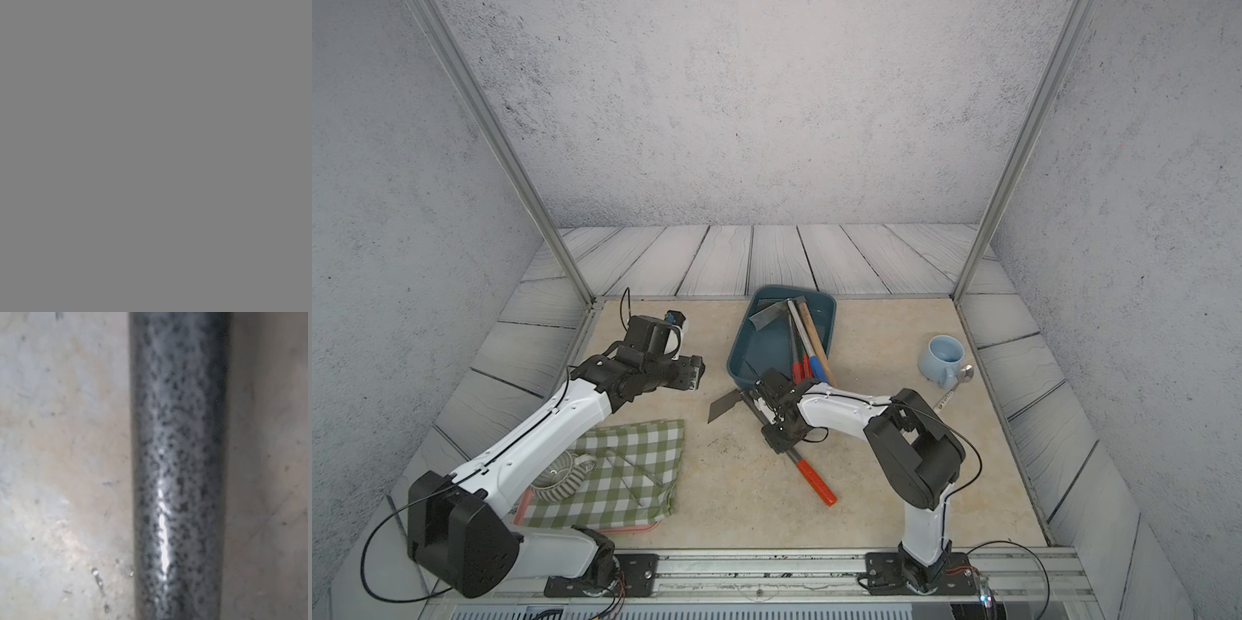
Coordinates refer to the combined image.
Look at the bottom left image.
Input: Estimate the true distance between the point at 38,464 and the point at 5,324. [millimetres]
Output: Roughly 38 mm.
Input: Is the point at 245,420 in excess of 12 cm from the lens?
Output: No.
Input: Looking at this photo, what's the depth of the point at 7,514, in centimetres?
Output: Roughly 9.9 cm.
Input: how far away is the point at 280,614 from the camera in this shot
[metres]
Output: Roughly 0.085 m.
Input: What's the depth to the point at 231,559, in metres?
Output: Roughly 0.087 m.
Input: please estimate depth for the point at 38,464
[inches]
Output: Roughly 3.8 in.
